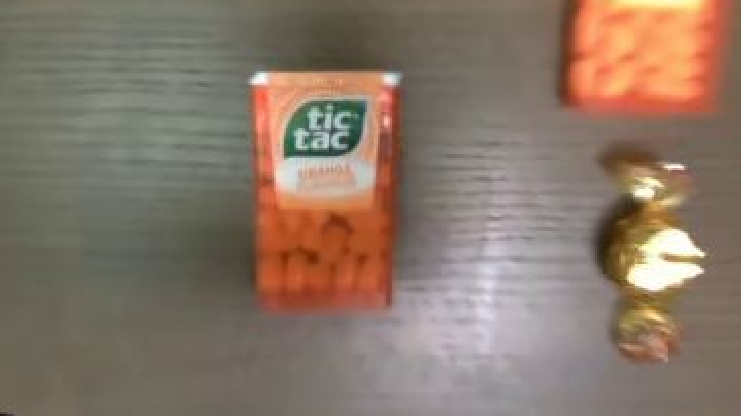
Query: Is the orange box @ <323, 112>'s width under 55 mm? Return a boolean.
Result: True
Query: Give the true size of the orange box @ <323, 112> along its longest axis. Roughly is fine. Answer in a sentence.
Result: I make the orange box @ <323, 112> about 63 mm.
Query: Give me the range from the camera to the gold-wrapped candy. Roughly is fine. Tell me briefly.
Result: Maybe 179 mm.
